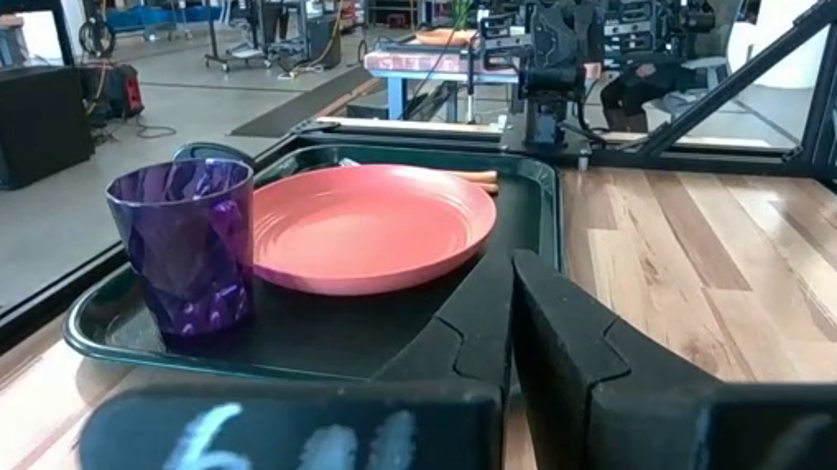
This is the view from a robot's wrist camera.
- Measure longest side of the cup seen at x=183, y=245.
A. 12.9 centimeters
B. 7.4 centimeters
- A. 12.9 centimeters
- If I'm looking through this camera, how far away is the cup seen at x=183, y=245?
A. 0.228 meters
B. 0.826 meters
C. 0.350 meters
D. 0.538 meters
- C. 0.350 meters
